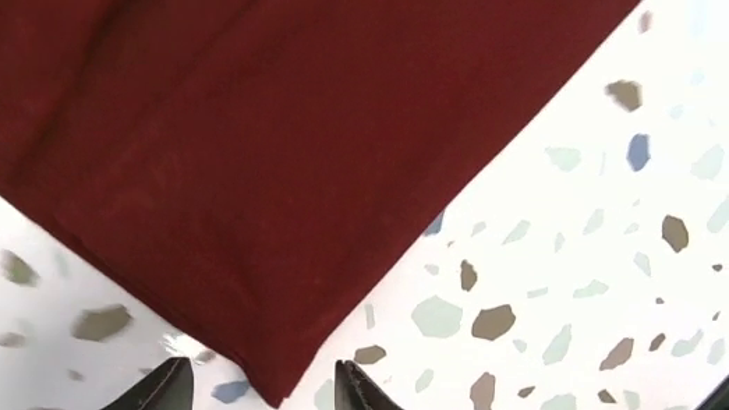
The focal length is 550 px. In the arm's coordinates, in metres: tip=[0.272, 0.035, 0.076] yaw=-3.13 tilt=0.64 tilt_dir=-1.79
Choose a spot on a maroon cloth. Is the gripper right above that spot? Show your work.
Maroon cloth: at (237, 122)
Spot straight below the gripper: (240, 310)
Gap right in the picture ≈ 0.000 m
Gap up in the picture ≈ 0.069 m
Picture right, in the arm's axes = (cos(yaw), sin(yaw)) = (cos(-3.13), sin(-3.13)) = (-1.000, -0.012)
Picture up, in the arm's axes = (-sin(yaw), cos(yaw)) = (0.012, -1.000)
Move = gap right × picture right + gap up × picture up = 0.000 × (-1.000, -0.012) + 0.069 × (0.012, -1.000) = (0.001, -0.069) m
New position = tip + move = (0.272, 0.035) + (0.001, -0.069) = (0.273, -0.034) m
Length of the move = √(0.001² + (-0.069)²) = 0.069 m
Lined up (within 0.02 m)? 0.069 ≥ 0.02, so no
